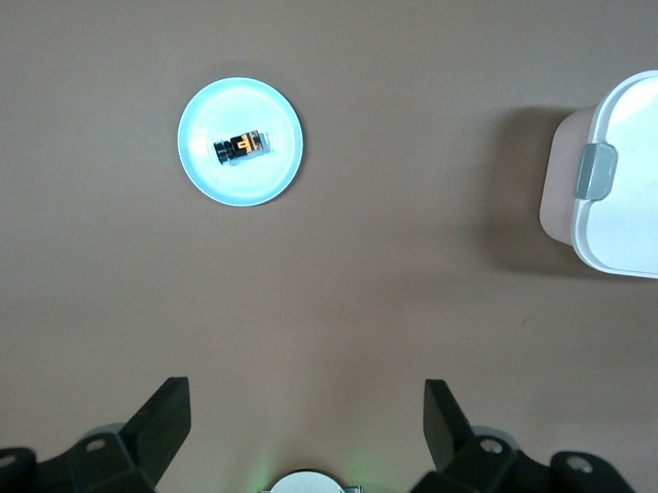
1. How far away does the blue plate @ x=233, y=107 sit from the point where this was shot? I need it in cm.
58.7
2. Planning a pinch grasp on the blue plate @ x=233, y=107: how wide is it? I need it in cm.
18.4
